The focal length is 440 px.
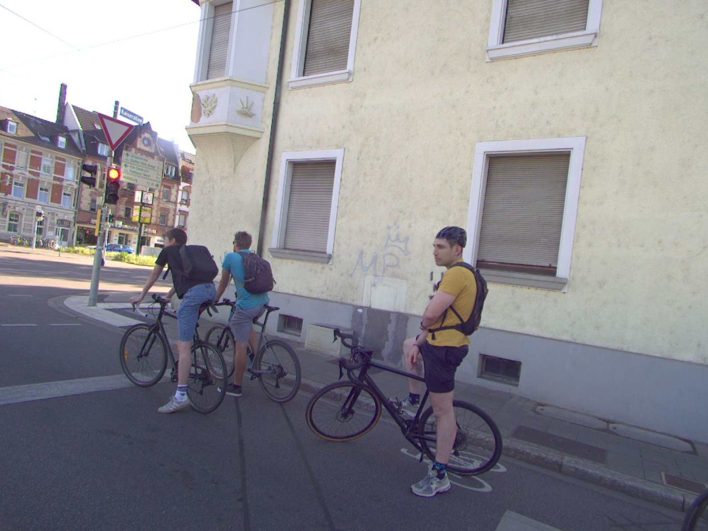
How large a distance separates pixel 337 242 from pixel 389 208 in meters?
1.18

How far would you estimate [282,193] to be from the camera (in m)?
8.93

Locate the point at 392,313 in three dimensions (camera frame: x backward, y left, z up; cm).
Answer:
(-733, -64, -78)

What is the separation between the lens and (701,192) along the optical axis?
17.6 feet

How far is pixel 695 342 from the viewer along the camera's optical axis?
5261 mm

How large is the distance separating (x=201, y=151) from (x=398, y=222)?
5.52 meters

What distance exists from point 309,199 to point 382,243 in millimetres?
1992

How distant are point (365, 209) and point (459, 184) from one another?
68.9 inches

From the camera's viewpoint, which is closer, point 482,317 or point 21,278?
point 482,317

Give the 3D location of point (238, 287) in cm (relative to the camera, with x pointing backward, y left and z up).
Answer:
(-506, 134, -25)

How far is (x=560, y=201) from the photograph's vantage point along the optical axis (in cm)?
632

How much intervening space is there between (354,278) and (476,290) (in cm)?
472

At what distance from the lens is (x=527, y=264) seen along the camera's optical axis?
6497mm

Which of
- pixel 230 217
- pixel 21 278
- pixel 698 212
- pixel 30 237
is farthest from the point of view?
pixel 30 237

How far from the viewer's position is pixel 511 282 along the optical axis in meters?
6.35

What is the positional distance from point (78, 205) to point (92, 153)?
6.65 m

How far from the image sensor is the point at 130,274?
75.6 ft

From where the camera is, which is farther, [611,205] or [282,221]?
[282,221]

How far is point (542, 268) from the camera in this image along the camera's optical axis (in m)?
6.41

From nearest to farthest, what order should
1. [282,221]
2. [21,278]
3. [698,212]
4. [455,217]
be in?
1. [698,212]
2. [455,217]
3. [282,221]
4. [21,278]

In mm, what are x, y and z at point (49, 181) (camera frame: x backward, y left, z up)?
(-51965, 35851, 9468)

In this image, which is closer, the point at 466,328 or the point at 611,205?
the point at 466,328

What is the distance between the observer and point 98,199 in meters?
57.1
